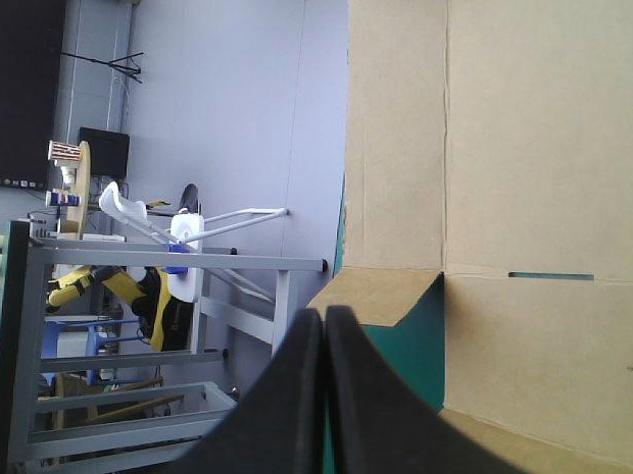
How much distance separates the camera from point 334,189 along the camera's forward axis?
206.6 centimetres

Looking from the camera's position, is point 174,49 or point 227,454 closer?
point 227,454

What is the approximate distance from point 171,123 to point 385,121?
420.7 cm

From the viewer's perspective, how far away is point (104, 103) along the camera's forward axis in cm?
587.8

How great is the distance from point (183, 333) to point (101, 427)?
1.634 metres

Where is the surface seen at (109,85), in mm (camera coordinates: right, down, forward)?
(-2438, -1800, 5924)

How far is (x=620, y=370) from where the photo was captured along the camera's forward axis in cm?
29.3

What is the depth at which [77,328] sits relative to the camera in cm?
519.3

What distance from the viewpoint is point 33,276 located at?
160.3 cm

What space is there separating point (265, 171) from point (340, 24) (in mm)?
860

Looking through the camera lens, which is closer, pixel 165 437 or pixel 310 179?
pixel 165 437

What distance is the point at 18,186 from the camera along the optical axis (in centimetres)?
529.5

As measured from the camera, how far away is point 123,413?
302.2 centimetres

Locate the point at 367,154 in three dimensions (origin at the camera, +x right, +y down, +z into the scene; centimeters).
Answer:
(4.7, -7.7, 46.5)

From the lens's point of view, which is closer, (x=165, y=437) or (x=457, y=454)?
(x=457, y=454)

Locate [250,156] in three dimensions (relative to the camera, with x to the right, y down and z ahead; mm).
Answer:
(-374, -459, 2845)

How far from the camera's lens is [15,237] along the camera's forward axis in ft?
5.129

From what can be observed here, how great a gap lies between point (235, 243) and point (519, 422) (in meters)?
2.652

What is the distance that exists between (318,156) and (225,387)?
1.432 m

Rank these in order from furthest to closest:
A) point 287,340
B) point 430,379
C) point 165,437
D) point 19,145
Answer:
1. point 19,145
2. point 165,437
3. point 430,379
4. point 287,340

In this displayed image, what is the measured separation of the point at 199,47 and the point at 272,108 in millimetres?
1550

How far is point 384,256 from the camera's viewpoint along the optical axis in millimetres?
446

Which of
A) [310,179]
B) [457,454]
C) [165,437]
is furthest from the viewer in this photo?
[310,179]
